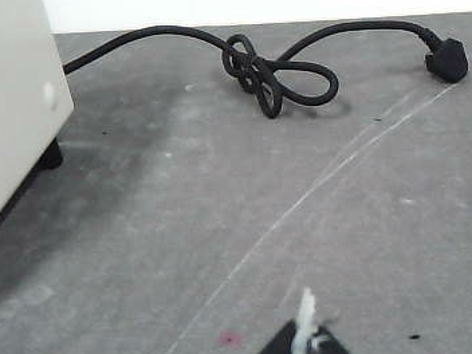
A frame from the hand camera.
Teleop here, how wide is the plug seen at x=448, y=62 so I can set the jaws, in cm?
3.5 cm.
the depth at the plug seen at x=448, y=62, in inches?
20.3 in.
